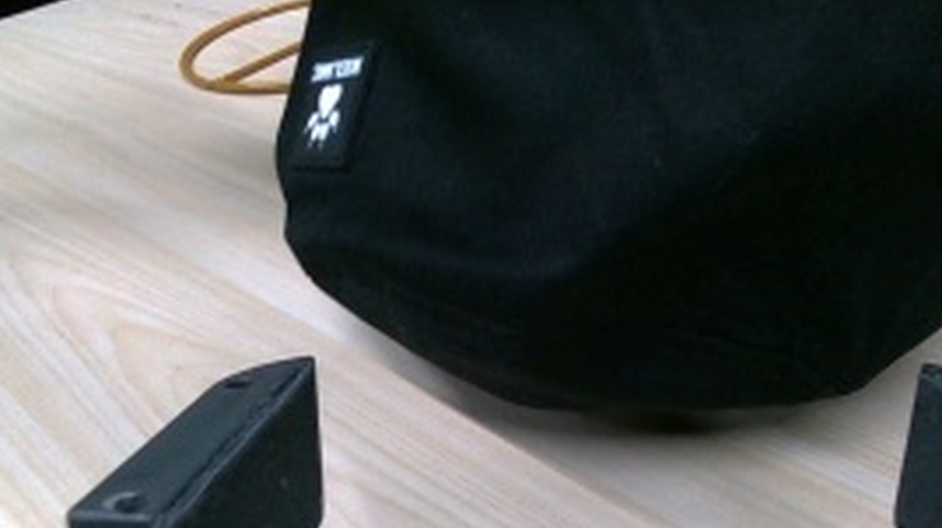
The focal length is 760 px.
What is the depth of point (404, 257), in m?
0.164
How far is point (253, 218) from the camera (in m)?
0.295
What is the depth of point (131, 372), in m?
0.233
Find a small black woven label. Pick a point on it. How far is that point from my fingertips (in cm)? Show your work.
Where the fingertips would meet: at (594, 386), depth ≈ 11.2 cm
Small black woven label: at (337, 85), depth ≈ 17.9 cm
Ahead = object depth − fingertip depth = 17.9 − 11.2 = 6.7 cm
Right of the fingertips ≈ -5.5 cm
Down from the fingertips ≈ -6.7 cm
Total distance = √(ahead² + right² + down²) = √(6.7² + (-5.5)² + (-6.7)²) = 11.0 cm
